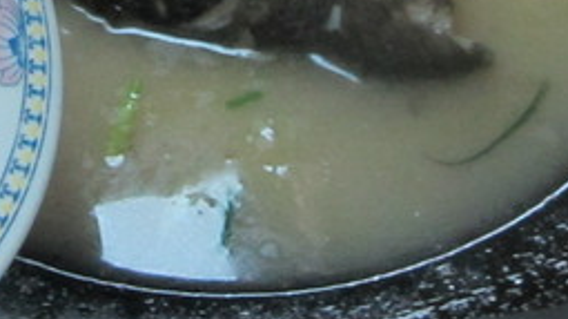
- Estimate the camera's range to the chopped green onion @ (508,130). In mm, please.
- 536 millimetres
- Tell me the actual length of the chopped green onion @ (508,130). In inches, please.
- 1.3 inches
